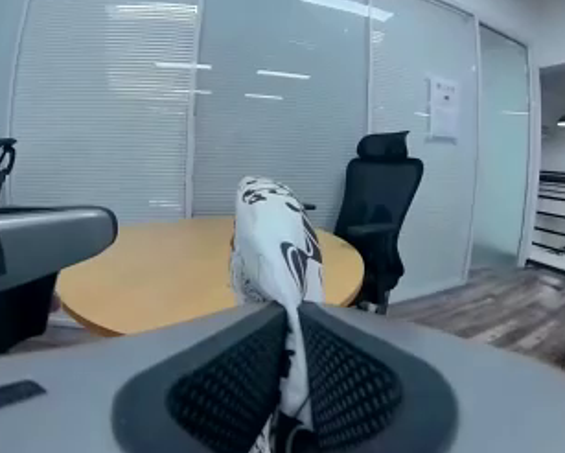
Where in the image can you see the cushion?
(276, 256)

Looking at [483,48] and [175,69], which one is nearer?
[175,69]

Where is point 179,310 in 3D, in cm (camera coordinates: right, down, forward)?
(-21.6, 18.1, 57.6)

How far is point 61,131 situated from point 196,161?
30.74 inches

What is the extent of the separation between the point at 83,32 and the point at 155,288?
1.498m

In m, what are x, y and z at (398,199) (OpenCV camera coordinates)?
(0.558, -0.117, 1.265)

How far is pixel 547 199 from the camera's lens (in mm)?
2245

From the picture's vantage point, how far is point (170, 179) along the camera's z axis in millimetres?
1434

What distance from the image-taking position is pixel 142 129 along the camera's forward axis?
1334mm

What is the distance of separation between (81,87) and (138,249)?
1043 millimetres

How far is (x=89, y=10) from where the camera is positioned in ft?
3.530

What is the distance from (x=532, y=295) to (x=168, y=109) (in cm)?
294.4

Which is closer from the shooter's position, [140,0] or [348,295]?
[348,295]

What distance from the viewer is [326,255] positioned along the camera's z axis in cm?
93.0

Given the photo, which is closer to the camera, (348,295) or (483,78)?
(348,295)

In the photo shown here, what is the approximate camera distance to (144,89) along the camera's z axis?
1279mm

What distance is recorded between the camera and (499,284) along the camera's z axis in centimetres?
205.9

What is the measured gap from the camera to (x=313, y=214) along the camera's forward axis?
5.470 ft
